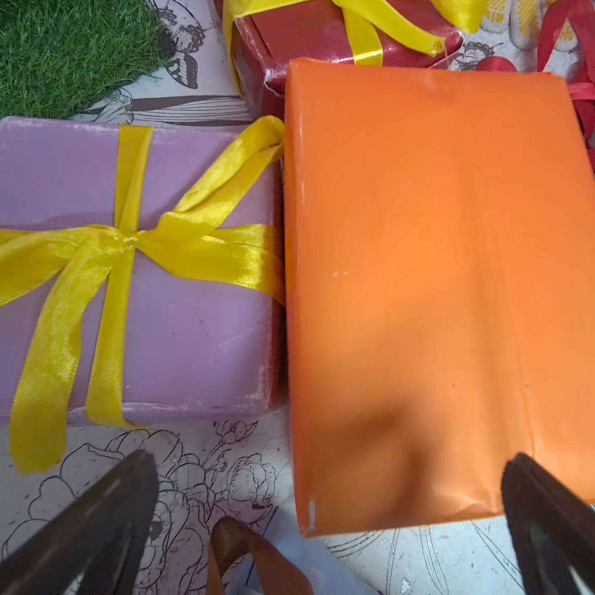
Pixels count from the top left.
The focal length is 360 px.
(1) For the orange box at [467, 344], the stationary target, which direction must the dark red paper box at [294, 31] be moved horizontally in the image?
Solution: Right
(2) Against the dark red paper box at [294, 31], is the orange box at [467, 344] nearer to or farther from the camera? Reply closer or farther.
Solution: Closer
(3) Would the lilac box at [206, 331] be to the right of the fingers in this picture? (yes/no)
Solution: No
(4) Should the lilac box at [206, 331] go down or up in the frame in order to reach the dark red paper box at [294, 31]?
Solution: Up
(5) Would 4 cm of travel straight ahead put the fingertips short of the lilac box at [206, 331]? (yes/no)
Solution: Yes
